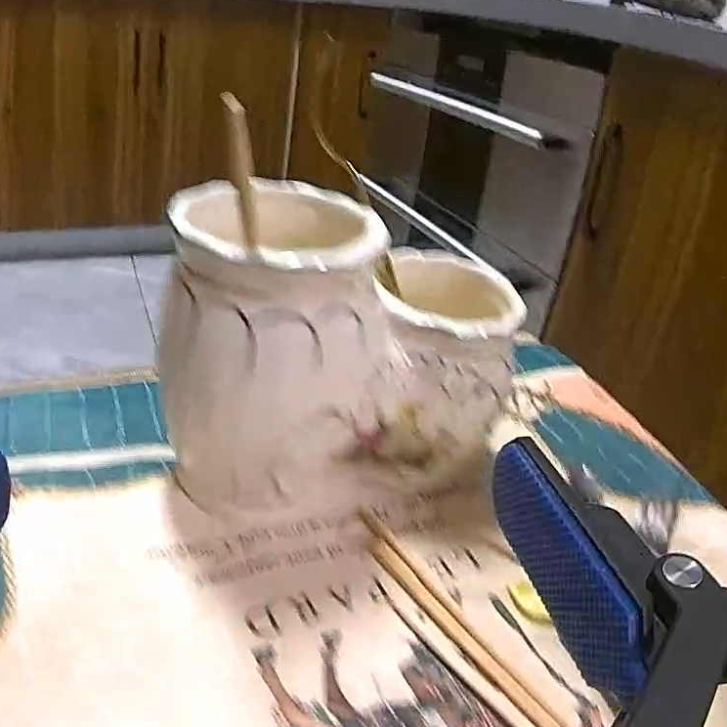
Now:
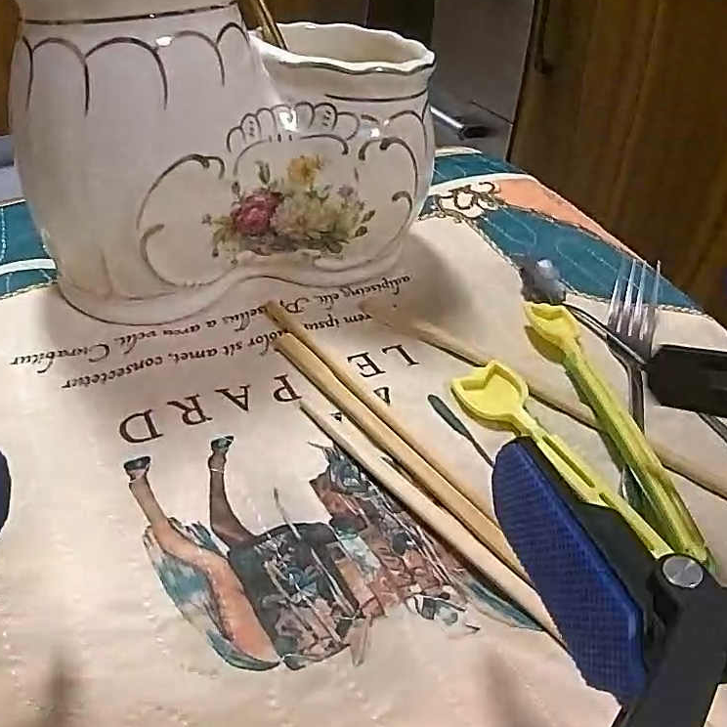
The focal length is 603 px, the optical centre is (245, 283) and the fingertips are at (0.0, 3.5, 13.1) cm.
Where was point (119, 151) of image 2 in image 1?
[271, 403]
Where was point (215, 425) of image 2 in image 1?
[324, 620]
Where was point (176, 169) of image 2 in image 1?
[313, 417]
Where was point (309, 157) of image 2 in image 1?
[416, 401]
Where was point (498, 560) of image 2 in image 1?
out of view
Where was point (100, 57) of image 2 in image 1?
[267, 327]
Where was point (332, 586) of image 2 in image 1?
out of view
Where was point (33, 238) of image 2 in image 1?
[145, 418]
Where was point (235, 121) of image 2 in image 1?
[366, 378]
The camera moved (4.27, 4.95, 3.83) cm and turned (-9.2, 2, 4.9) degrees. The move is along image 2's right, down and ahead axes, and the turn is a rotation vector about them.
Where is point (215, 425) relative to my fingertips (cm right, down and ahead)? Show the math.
Same point in image 1: (324, 620)
Lens distortion: too large to triangulate
Depth by eye ≈ 18.9 cm
Right of the camera = (x − centre x) × depth / focal length = (215 − 245) × 18.9 / 603 = -0.9 cm
Down from the camera = (y − centre y) × depth / focal length = (425 − 283) × 18.9 / 603 = 4.5 cm
Offset = (right, down, depth) − fingertips = (-0.9, 4.5, 18.9) − (0.0, 3.5, 13.1) = (-0.9, 1.0, 5.8) cm
Is that point where the fingertips would close? no
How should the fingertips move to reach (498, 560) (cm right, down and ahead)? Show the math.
Same point in image 1: out of view, so can't triangulate
Depth by eye ≈ 14.5 cm
Right of the camera ≈ 7.1 cm
Down from the camera ≈ 7.7 cm
Offset = (right, down, depth) − fingertips = (7.1, 7.7, 14.5) − (0.0, 3.5, 13.1) = (7.1, 4.2, 1.4) cm
Is that point where the fingertips would close? no
